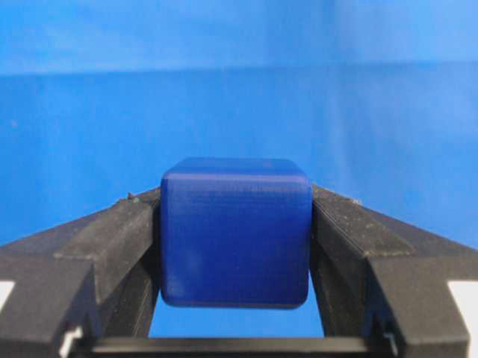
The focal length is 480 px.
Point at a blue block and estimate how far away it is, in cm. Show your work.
Position in the image: (236, 215)
Edge pixels: (161, 231), (309, 234)
Apparent size = sqrt((309 - 161)**2 + (234 - 231)**2) = 148 px
Actual size ~ 4.1 cm
Distance from the camera = focal length * actual size / apparent size = 480 * 4.1 / 148 = 13.3 cm
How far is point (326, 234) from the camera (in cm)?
12.9
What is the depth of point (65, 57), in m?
0.366
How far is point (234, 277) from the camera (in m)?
0.133
